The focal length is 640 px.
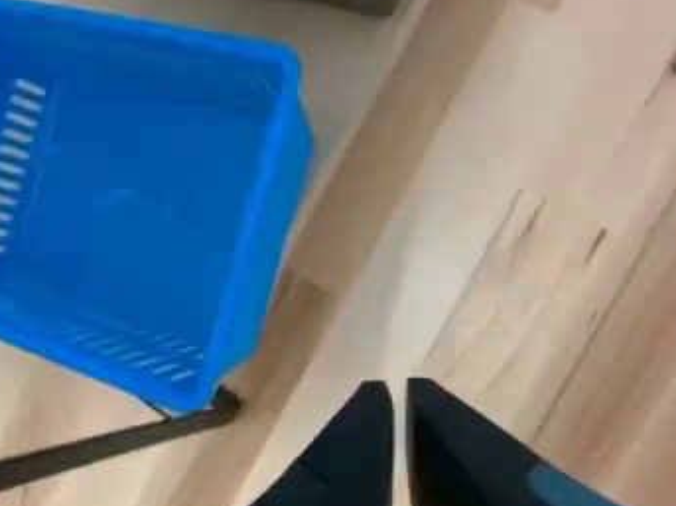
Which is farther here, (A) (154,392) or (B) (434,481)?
(A) (154,392)

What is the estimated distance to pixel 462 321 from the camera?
0.887ft

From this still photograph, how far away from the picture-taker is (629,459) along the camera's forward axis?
0.245 metres

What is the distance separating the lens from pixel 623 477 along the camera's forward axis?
24.5 cm

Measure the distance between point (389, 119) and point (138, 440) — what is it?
0.561 feet

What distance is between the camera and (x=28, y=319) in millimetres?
233

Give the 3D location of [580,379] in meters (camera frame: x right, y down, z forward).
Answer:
(0.097, 0.051, 0.254)

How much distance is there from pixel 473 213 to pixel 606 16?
96 mm

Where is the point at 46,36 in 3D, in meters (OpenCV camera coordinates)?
(-0.109, -0.081, 0.242)

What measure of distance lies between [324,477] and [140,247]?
222 millimetres

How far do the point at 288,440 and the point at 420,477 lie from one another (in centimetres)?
21.1

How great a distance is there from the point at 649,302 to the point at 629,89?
3.38 inches

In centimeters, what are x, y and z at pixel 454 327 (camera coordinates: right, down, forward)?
(4.9, 3.2, 27.1)

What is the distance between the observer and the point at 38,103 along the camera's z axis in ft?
0.914

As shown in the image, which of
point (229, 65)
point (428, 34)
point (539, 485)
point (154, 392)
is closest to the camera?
point (539, 485)

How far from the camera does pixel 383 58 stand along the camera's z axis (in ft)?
0.842

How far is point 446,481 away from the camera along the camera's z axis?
0.075 meters

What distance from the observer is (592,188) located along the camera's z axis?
261 millimetres

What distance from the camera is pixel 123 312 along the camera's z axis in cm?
27.0

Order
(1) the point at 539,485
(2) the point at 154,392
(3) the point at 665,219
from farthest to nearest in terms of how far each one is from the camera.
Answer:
1. (3) the point at 665,219
2. (2) the point at 154,392
3. (1) the point at 539,485

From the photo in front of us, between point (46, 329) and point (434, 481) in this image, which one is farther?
point (46, 329)

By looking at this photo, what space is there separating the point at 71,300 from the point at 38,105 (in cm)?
8.6
